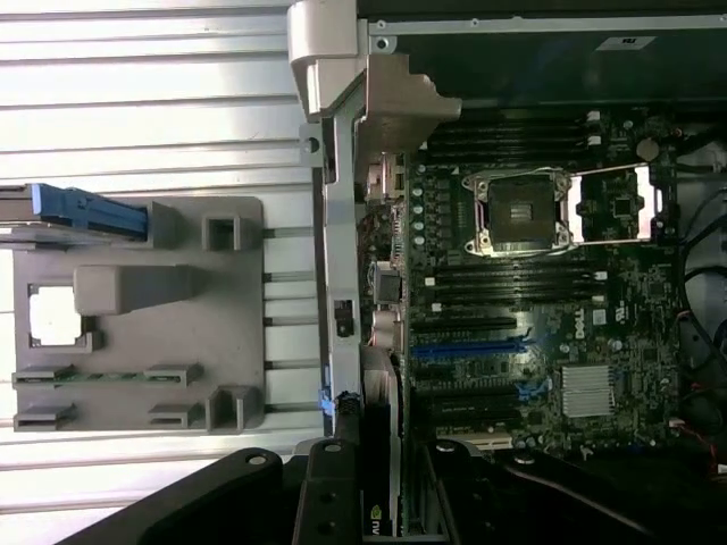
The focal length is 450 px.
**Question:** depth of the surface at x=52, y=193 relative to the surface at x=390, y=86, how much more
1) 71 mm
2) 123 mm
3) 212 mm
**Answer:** 2) 123 mm

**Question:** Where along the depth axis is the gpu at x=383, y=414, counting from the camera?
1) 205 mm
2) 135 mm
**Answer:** 2) 135 mm

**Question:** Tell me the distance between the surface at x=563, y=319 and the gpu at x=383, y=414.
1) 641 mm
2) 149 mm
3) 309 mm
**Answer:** 3) 309 mm

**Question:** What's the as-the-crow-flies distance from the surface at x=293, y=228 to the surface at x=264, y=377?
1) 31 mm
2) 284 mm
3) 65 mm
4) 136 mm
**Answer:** 4) 136 mm

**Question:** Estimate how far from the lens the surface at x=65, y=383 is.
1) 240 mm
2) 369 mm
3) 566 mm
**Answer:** 2) 369 mm

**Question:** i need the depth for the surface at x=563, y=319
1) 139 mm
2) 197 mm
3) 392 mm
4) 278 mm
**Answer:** 3) 392 mm

